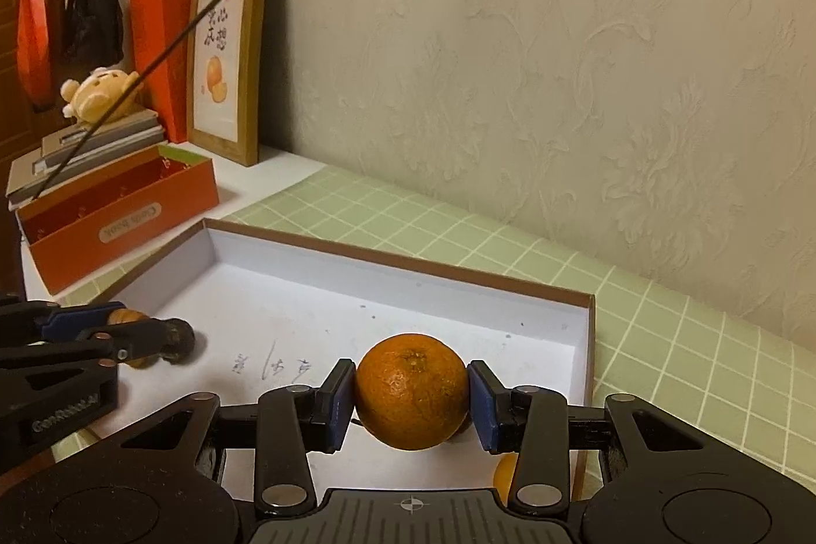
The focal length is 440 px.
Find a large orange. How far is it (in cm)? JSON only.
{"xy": [410, 384], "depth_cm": 12.0}
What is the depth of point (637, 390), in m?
0.256
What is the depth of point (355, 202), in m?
0.469
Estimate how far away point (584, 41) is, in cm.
32.5
